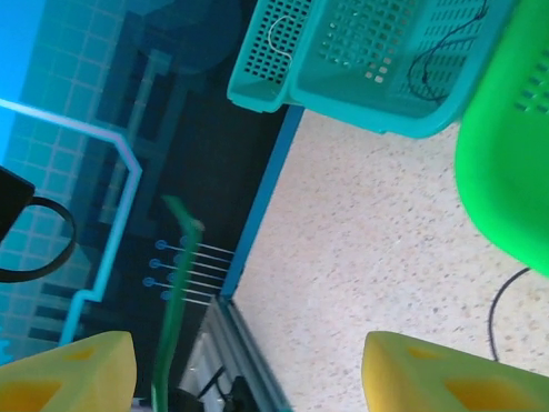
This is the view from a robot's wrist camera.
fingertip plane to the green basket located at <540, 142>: 15.2 centimeters
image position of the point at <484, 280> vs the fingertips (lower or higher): Higher
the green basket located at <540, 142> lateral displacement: Right by 15.9 centimeters
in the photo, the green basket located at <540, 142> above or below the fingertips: Above
